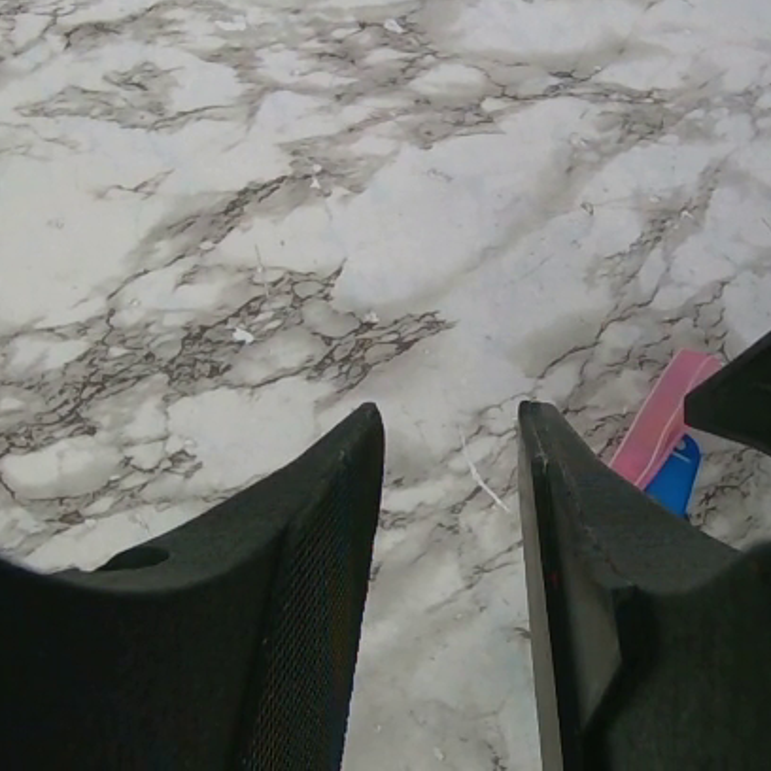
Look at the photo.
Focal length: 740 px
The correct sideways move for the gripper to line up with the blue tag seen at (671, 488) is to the right.
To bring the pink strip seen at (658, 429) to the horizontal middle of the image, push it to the left.
